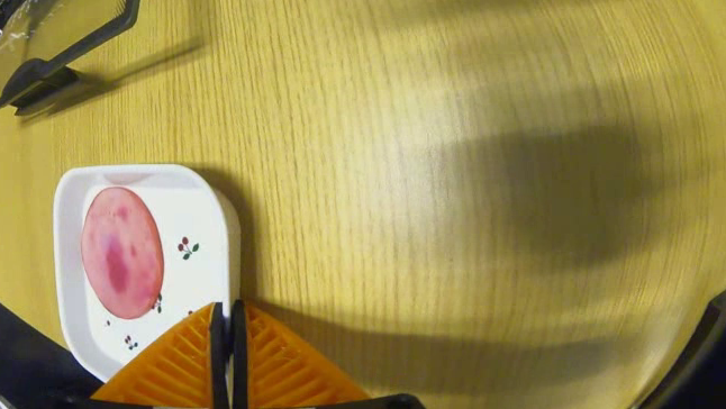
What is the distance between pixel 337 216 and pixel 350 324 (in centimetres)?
5.0

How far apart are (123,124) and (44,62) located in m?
0.064

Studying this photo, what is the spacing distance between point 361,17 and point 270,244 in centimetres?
11.0

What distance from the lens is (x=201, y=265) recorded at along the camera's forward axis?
0.150m

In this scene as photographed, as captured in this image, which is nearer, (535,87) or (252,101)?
(535,87)

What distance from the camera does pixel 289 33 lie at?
13.4 centimetres

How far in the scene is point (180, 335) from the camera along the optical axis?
10.9cm

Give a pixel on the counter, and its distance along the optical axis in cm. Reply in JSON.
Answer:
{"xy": [430, 85], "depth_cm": 12.1}

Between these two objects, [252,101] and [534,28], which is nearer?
[534,28]

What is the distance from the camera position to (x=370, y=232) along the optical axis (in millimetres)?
135

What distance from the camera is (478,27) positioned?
4.42 inches

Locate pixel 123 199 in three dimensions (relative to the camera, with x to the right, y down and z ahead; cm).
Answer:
(-12.2, -0.1, 16.1)

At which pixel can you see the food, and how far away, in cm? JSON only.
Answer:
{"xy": [121, 252], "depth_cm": 16.4}

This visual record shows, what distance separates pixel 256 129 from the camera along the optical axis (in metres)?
0.145

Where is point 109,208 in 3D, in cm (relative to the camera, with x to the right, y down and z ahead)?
(-13.4, 0.5, 16.4)

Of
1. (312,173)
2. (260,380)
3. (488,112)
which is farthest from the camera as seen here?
(312,173)

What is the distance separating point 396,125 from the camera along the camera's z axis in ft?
0.417

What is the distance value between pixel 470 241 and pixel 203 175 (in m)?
0.117

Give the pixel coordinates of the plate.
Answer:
[197, 198]

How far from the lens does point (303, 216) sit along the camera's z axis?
0.468 feet
